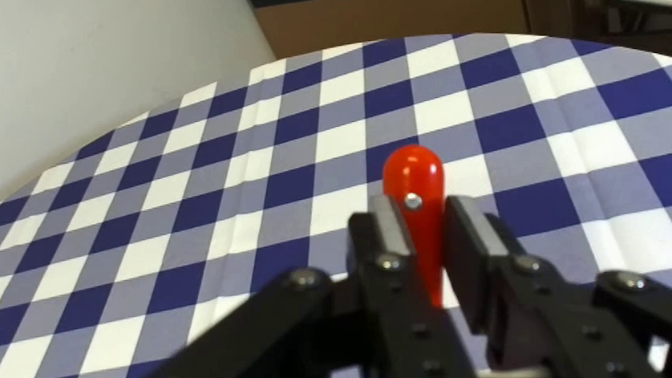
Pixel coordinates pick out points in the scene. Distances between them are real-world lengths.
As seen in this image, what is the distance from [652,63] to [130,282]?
0.432 metres

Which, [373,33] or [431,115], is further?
[373,33]

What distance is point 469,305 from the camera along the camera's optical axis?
141 mm

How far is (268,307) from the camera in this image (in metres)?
0.110

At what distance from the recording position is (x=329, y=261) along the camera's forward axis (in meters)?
0.409

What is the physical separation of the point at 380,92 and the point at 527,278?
425 mm

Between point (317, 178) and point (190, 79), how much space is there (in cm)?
71.0

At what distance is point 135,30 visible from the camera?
0.993 m

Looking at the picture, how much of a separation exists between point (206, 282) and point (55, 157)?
54.2cm

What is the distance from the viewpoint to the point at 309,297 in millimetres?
113

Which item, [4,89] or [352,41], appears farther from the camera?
[352,41]

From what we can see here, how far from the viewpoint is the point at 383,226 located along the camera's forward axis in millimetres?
150

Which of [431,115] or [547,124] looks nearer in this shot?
[547,124]

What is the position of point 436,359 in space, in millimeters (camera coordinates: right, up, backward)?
(15, -26, -93)

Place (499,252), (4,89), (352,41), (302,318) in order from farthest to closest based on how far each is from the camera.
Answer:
(352,41) → (4,89) → (499,252) → (302,318)

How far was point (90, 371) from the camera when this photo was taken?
42.1cm

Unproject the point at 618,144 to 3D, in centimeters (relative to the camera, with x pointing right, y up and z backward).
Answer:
(18.2, 2.9, -38.7)

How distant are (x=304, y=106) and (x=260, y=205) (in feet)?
0.437

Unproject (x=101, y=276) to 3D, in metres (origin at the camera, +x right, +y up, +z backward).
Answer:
(-0.202, -0.075, -0.500)

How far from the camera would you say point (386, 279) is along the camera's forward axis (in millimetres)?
121

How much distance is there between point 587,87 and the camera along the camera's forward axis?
43.6 cm

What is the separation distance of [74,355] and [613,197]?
0.391 meters

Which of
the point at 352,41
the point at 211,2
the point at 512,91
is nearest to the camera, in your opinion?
the point at 512,91
